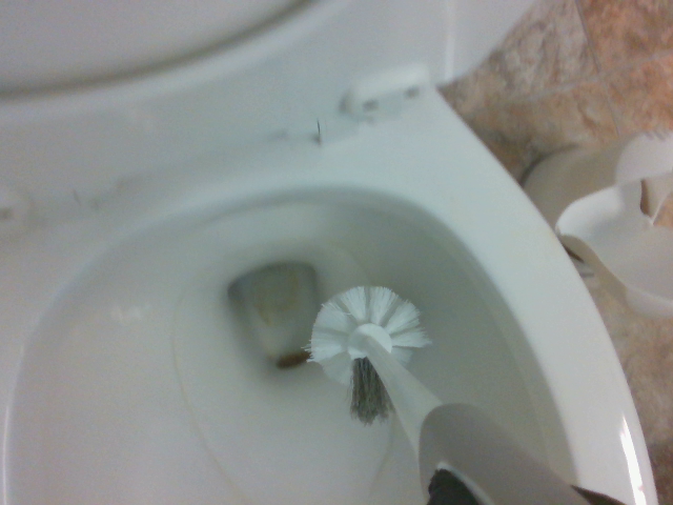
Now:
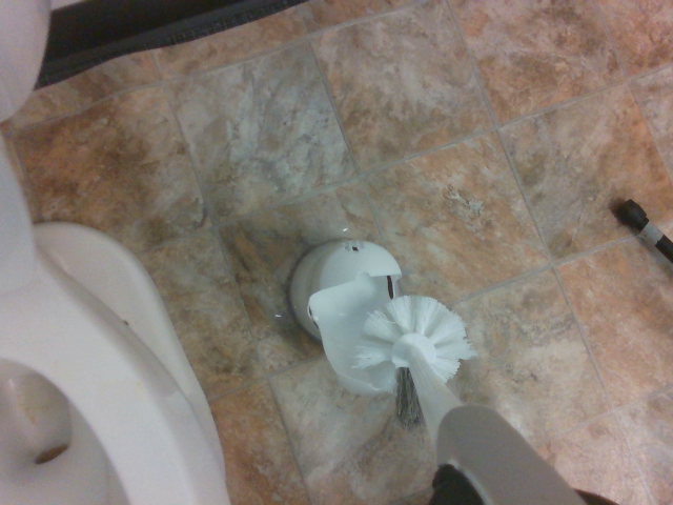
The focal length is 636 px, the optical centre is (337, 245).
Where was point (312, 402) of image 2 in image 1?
hidden
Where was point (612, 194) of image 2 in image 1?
out of view
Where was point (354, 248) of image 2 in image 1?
[659, 136]
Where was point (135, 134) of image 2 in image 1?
hidden
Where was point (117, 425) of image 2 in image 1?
[534, 283]
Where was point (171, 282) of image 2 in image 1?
hidden
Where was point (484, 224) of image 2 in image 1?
out of view
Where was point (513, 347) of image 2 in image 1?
out of view
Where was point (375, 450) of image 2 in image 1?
hidden
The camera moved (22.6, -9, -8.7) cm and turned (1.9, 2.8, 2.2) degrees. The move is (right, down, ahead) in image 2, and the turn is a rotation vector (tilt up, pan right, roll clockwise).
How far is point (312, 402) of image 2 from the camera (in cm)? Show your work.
In image 1: hidden, so can't triangulate
Depth: about 78.9 cm
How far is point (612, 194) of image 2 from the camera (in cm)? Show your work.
In image 1: out of view, so can't triangulate
Depth: about 86.2 cm
